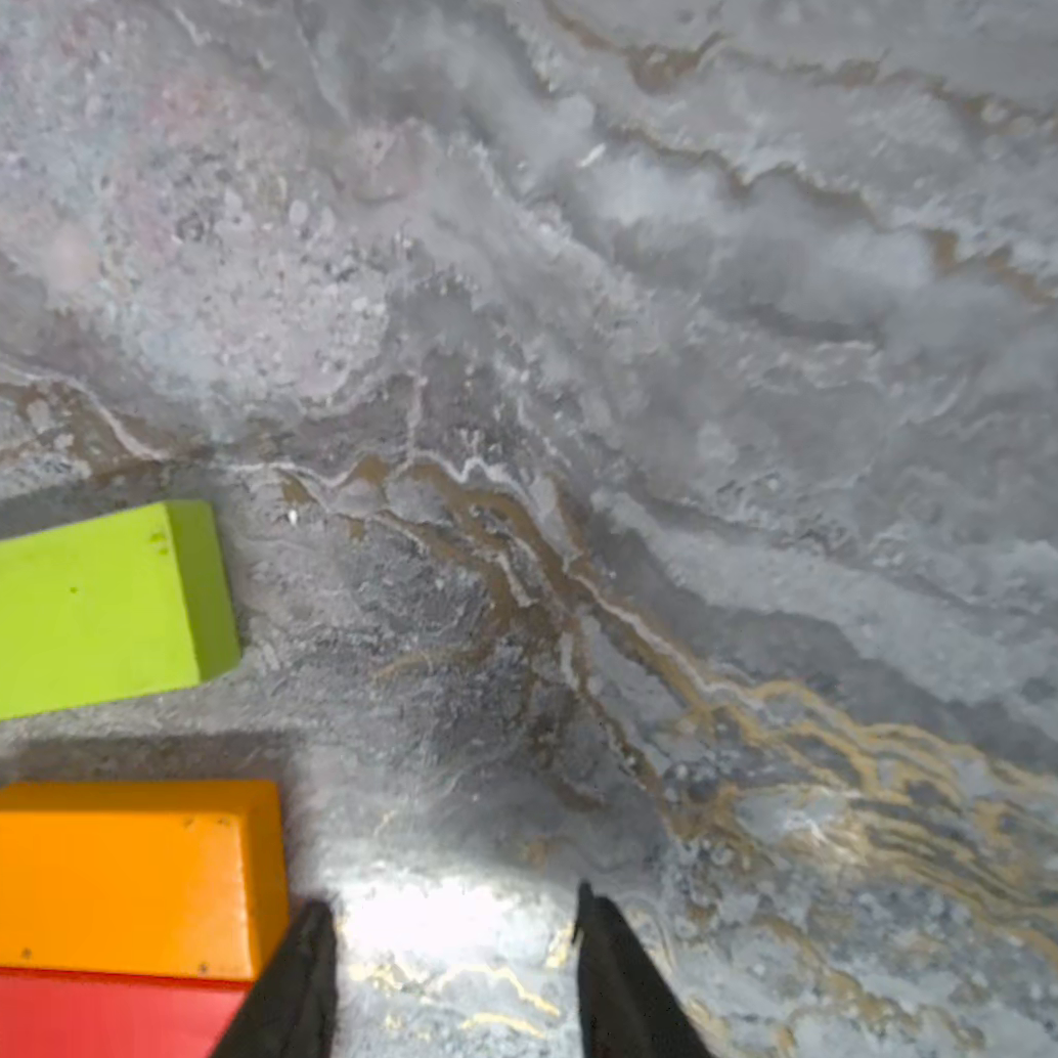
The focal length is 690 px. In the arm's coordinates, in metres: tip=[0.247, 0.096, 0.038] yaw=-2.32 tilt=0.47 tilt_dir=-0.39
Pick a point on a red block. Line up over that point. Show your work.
Red block: at (99, 1042)
Going straight down, the gripper lands at: (493, 846)
Error right in the image ≈ -0.071 m
Error up in the image ≈ -0.034 m
Image right, in the arm's axes = (cos(yaw), sin(yaw)) = (cos(-2.32), sin(-2.32)) = (-0.681, -0.732)
Image up, in the arm's axes = (-sin(yaw), cos(yaw)) = (0.732, -0.681)
Move = error right × image right + error up × image up = -0.071 × (-0.681, -0.732) + (-0.034) × (0.732, -0.681) = (0.023, 0.075) m
New position = tip + move = (0.247, 0.096) + (0.023, 0.075) = (0.270, 0.171) m
Distance to move = √(0.023² + 0.075²) = 0.078 m
Lined up to begin with (within 0.02 m)? 0.078 ≥ 0.02, so no
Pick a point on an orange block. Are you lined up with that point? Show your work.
Orange block: at (134, 880)
Going straight down, the gripper lands at: (493, 846)
Error right in the image ≈ -0.062 m
Error up in the image ≈ -0.006 m
Image right, in the arm's axes = (cos(yaw), sin(yaw)) = (cos(-2.32), sin(-2.32)) = (-0.681, -0.732)
Image up, in the arm's axes = (-sin(yaw), cos(yaw)) = (0.732, -0.681)
Move = error right × image right + error up × image up = -0.062 × (-0.681, -0.732) + (-0.006) × (0.732, -0.681) = (0.038, 0.049) m
New position = tip + move = (0.247, 0.096) + (0.038, 0.049) = (0.285, 0.145) m
Distance to move = √(0.038² + 0.049²) = 0.062 m
Lined up (within 0.02 m)? 0.062 ≥ 0.02, so no
